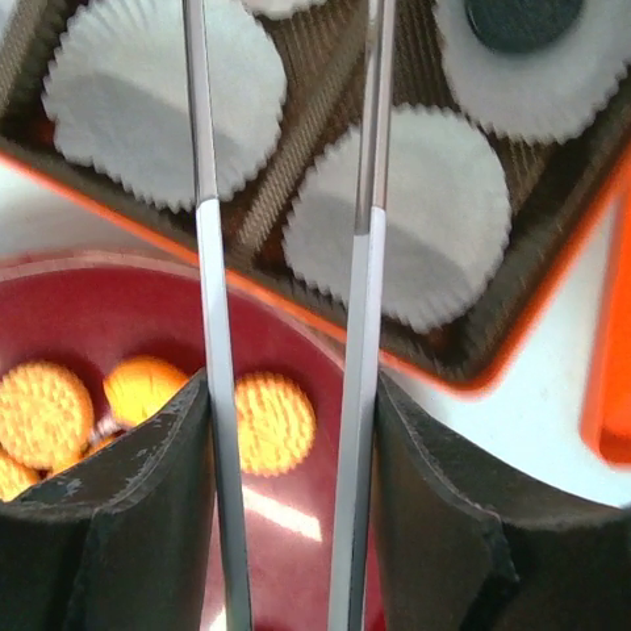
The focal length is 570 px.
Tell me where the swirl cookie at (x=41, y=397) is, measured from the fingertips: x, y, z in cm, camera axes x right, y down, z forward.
(-11.7, 2.1, 11.1)
